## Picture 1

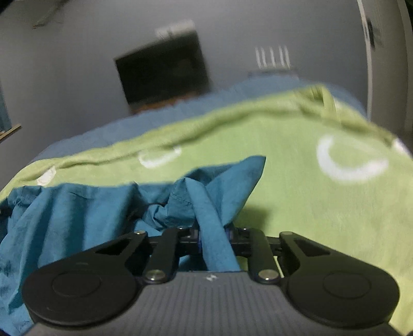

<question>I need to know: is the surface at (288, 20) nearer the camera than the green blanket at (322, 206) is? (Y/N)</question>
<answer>N</answer>
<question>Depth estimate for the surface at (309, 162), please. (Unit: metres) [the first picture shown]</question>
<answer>About 0.24 meters</answer>
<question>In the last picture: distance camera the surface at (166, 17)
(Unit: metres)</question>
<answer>About 1.49 meters</answer>
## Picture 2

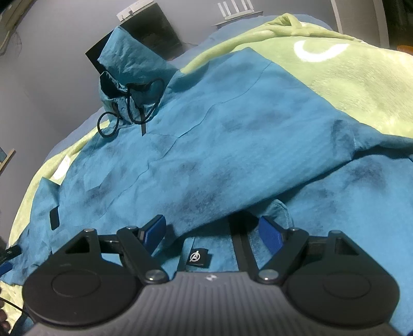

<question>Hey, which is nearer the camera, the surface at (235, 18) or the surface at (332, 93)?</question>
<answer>The surface at (332, 93)</answer>
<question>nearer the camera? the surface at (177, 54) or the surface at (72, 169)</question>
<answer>The surface at (72, 169)</answer>
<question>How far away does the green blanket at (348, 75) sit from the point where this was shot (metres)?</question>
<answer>About 0.20 meters</answer>
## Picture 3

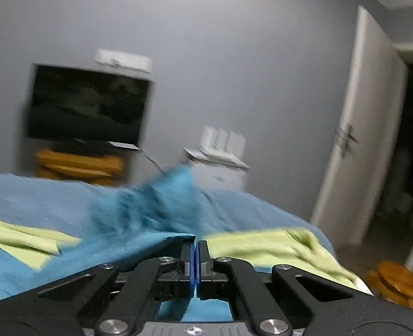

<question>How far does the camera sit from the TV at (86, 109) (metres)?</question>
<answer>About 1.93 meters</answer>
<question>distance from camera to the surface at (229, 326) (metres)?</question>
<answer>About 0.06 meters</answer>
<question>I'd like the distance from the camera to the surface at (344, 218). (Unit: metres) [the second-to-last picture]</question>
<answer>About 0.11 meters</answer>
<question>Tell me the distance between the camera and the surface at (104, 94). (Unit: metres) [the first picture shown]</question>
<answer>About 2.00 meters</answer>
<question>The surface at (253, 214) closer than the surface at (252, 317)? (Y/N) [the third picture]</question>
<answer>N</answer>
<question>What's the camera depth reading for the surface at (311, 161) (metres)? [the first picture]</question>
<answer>About 0.24 meters</answer>
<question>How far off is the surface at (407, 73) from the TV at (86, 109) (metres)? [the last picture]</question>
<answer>About 3.84 meters</answer>
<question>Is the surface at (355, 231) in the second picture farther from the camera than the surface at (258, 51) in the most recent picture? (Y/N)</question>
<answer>N</answer>
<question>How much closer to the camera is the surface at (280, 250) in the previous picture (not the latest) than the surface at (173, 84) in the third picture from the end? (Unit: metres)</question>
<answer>1.72 meters</answer>
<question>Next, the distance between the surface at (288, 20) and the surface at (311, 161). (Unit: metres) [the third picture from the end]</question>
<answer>About 2.01 meters</answer>
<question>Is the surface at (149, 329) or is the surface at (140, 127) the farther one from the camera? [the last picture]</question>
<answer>The surface at (140, 127)</answer>
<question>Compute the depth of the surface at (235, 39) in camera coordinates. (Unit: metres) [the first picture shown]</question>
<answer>About 1.58 meters</answer>
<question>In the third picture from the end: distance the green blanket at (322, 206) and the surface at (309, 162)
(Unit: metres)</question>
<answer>About 0.07 meters</answer>
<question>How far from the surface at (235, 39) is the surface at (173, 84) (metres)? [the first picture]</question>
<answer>About 0.80 meters</answer>
